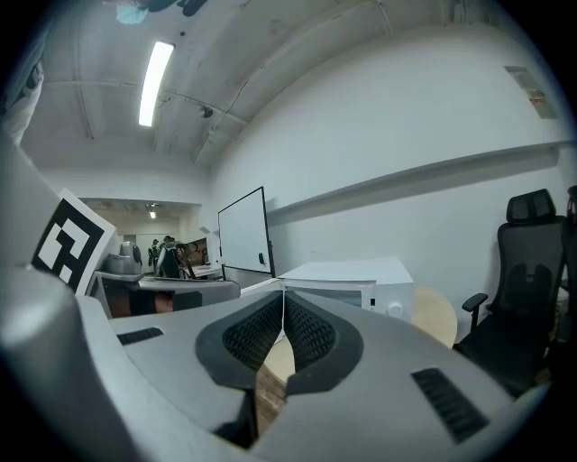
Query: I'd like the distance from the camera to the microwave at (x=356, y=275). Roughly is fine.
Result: about 38 cm
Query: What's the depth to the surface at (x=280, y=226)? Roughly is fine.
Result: about 156 cm
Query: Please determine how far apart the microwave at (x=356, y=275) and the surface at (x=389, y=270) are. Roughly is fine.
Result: about 11 cm
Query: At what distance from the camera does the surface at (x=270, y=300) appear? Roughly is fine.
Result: about 9 cm
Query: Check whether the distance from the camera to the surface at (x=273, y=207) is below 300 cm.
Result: yes
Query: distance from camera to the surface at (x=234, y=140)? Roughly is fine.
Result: about 209 cm
